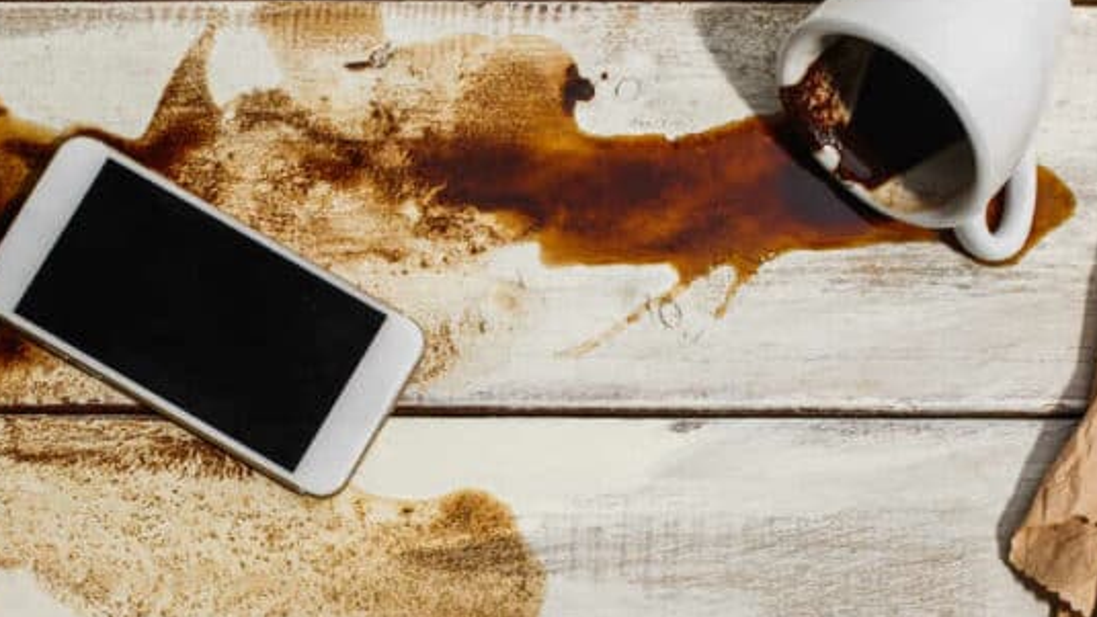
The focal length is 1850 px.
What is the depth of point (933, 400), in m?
0.64
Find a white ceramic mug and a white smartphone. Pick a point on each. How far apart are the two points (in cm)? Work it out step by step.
White ceramic mug: pixel (966, 58), depth ≈ 55.6 cm
White smartphone: pixel (201, 318), depth ≈ 62.0 cm
Difference across the image ≈ 24.9 cm
Depth difference = 62.0 − 55.6 = 6.4 cm
Straight-line distance = √(difference across the image² + depth difference²) = √(24.9² + 6.4²) = 25.7 cm
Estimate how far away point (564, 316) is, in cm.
64.1
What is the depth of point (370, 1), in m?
0.65
